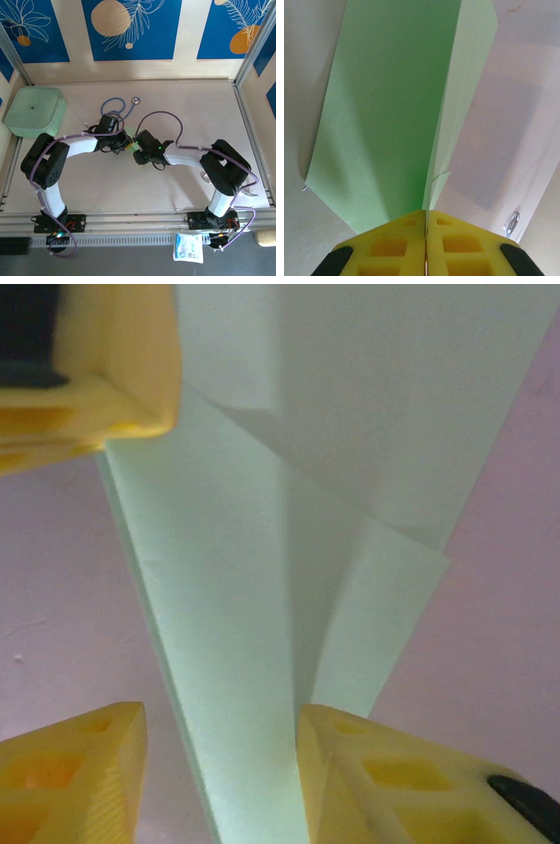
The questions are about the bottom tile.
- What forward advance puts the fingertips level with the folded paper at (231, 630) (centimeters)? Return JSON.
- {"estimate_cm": 2.4}
